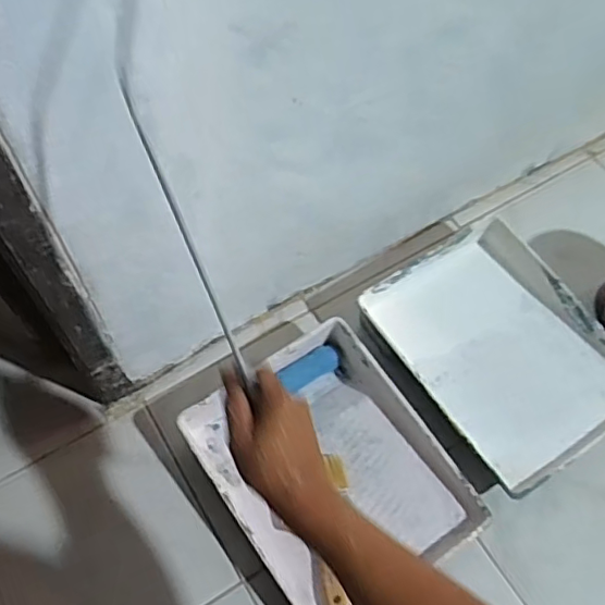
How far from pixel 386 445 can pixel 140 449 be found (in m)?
0.369

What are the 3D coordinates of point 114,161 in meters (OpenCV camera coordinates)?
(-0.178, -0.132, 0.624)

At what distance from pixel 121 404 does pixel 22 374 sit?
16.9cm

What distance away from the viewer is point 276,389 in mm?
589

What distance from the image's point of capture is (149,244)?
2.477ft

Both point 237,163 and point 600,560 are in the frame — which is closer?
point 237,163

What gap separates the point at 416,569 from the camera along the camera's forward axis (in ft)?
1.631

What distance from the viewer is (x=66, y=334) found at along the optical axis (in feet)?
2.634

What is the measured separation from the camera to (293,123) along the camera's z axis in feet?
2.441

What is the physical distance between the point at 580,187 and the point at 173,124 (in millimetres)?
922

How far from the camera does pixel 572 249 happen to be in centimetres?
118.3

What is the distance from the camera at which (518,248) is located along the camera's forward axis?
108.0 cm

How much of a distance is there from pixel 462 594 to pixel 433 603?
23 mm

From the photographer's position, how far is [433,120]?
3.023 feet

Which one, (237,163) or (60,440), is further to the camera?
(60,440)

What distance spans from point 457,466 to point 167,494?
0.419 metres

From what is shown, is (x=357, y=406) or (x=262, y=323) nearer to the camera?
(x=357, y=406)

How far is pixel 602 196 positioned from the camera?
1.253 metres

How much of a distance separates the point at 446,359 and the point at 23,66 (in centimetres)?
73.1

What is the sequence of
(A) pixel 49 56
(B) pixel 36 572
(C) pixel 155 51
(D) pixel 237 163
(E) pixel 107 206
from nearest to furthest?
(A) pixel 49 56
(C) pixel 155 51
(E) pixel 107 206
(D) pixel 237 163
(B) pixel 36 572

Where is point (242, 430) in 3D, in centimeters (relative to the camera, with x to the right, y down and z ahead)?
(-5.6, 11.8, 58.6)

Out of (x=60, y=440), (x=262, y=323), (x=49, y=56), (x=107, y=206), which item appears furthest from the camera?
(x=262, y=323)

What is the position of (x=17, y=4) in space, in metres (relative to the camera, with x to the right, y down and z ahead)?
(-0.199, -0.206, 0.468)
